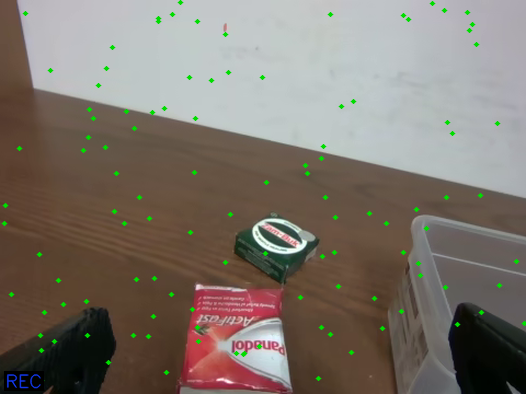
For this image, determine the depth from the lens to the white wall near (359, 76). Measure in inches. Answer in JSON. {"estimate_in": 21.3}
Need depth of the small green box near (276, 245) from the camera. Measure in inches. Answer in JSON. {"estimate_in": 13.5}
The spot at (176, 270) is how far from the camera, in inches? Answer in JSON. {"estimate_in": 13.2}
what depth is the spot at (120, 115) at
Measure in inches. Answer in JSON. {"estimate_in": 24.7}
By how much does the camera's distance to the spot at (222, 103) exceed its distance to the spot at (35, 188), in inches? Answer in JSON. {"estimate_in": 7.9}
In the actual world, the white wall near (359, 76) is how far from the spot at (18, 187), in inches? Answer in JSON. {"estimate_in": 18.9}
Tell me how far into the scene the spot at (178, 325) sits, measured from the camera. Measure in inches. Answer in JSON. {"estimate_in": 11.2}
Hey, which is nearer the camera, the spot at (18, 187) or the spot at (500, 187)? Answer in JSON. {"estimate": "spot at (18, 187)"}
